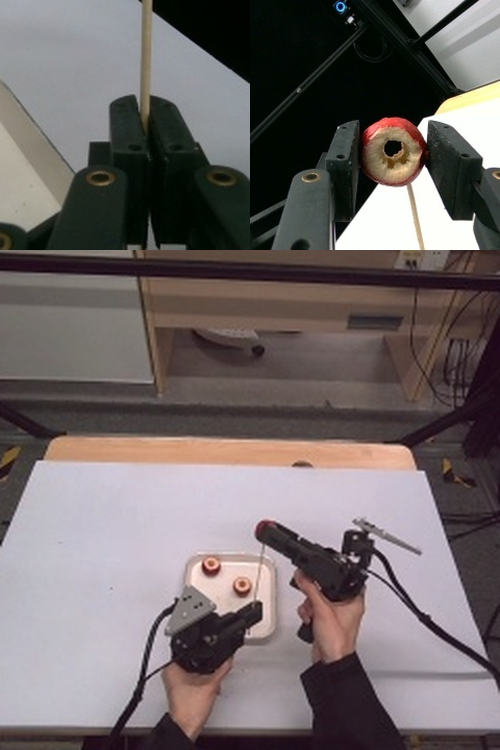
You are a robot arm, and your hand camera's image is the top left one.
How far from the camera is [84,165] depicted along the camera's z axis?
0.217 metres

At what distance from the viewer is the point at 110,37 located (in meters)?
0.386

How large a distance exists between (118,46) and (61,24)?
6.6cm

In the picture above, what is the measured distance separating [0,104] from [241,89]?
31.4cm

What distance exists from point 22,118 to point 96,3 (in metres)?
0.297

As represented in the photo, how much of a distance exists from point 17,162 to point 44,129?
0.040 meters

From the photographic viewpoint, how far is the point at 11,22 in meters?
0.314

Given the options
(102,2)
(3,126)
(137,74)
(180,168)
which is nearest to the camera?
(180,168)

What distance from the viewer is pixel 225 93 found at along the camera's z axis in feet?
1.301

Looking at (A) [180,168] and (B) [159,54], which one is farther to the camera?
(B) [159,54]

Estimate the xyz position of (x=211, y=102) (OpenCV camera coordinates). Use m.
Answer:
(0.090, -0.024, 0.361)

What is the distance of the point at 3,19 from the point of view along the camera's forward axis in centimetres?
31.2

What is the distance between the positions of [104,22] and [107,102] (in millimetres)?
168

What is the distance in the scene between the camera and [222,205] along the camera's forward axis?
6.4cm

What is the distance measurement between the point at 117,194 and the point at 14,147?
0.482ft

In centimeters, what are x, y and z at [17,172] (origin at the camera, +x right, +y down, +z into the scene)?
(-5.9, 2.6, 18.7)

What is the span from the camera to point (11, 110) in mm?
204

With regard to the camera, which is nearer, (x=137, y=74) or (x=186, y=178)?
(x=186, y=178)

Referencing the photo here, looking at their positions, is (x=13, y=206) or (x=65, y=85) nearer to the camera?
(x=13, y=206)

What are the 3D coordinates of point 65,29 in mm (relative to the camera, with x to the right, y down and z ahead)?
(-63, -101, 351)

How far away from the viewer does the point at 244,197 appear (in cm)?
6.6

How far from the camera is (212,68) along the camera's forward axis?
44.4cm

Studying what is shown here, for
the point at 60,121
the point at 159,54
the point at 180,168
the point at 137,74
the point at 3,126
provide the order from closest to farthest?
the point at 180,168, the point at 3,126, the point at 60,121, the point at 137,74, the point at 159,54
